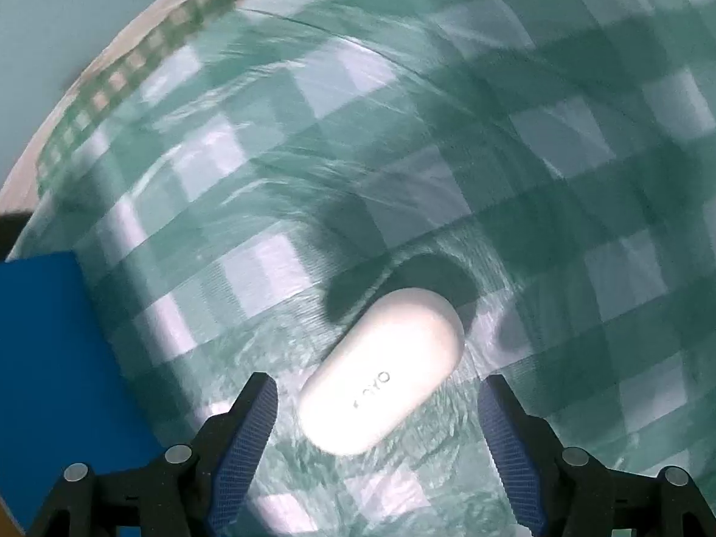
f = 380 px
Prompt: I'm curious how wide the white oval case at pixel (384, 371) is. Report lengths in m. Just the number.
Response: 0.035

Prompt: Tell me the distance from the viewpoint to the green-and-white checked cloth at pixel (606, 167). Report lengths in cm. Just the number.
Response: 11.8

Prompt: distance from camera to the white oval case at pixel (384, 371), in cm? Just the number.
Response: 11.9

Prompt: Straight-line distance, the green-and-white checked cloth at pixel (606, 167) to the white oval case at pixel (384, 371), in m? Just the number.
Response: 0.111

